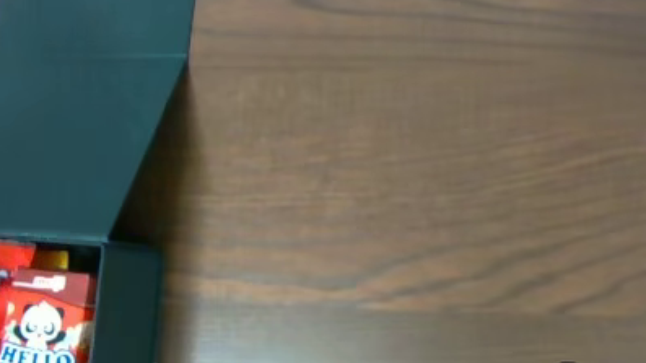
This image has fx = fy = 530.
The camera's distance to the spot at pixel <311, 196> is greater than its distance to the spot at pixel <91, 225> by 58 mm.
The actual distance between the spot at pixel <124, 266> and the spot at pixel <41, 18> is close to 266 mm.
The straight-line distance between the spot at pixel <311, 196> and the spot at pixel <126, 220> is 160 mm.
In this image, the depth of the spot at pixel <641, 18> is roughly 394 mm.
